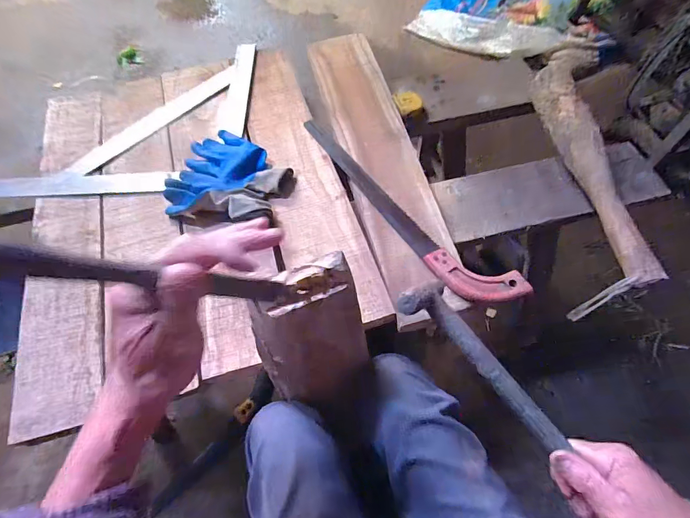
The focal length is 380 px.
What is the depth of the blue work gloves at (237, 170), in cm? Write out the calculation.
Endpoints: (166, 180), (295, 180)
Real size ~ 21.5 cm
Size in pixels = 295 - 166 = 129 px
Distance from the camera = focal length * real size / size in pixels = 380 * 21.5 / 129 = 63.3 cm
